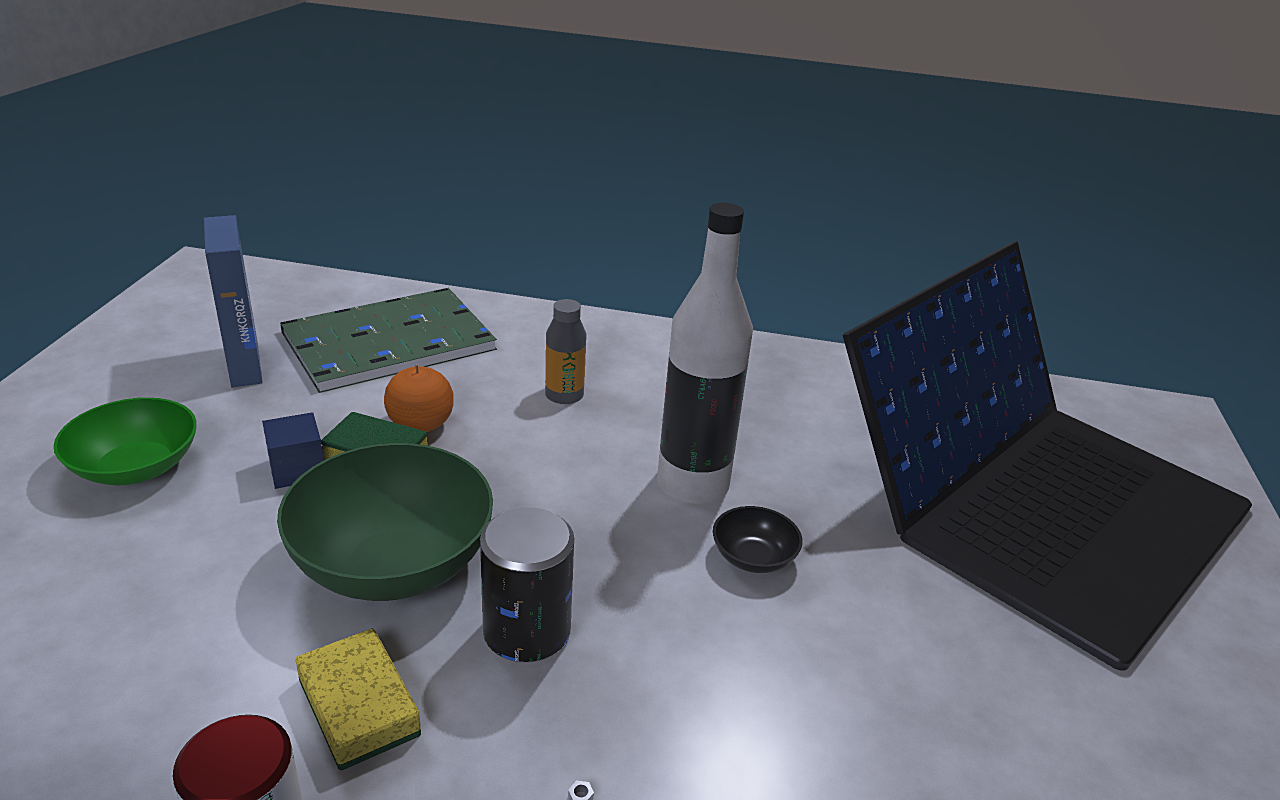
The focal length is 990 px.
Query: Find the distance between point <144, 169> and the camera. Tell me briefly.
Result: It's roughly 129.6 inches from the lens.
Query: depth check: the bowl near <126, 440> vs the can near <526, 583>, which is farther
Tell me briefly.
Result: The bowl is the more distant one.
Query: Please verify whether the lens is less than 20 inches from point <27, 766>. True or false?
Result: false
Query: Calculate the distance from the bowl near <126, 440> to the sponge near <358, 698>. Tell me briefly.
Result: My estimate is 17.8 inches.
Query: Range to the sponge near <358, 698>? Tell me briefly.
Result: 29.2 inches or so.
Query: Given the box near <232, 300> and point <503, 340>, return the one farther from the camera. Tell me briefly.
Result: Farther: point <503, 340>
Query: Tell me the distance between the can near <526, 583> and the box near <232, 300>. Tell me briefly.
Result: Somewhere around 20.5 inches.
